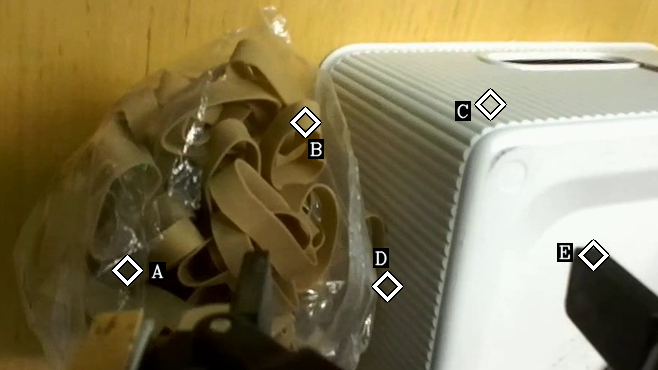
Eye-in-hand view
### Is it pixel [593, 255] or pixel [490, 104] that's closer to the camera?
pixel [593, 255]

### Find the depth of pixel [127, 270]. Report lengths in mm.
202 mm

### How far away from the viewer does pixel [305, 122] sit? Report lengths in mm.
211 mm

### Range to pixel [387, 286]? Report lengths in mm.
275 mm

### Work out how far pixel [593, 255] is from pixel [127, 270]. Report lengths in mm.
157 mm

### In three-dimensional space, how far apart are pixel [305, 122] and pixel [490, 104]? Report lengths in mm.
88 mm

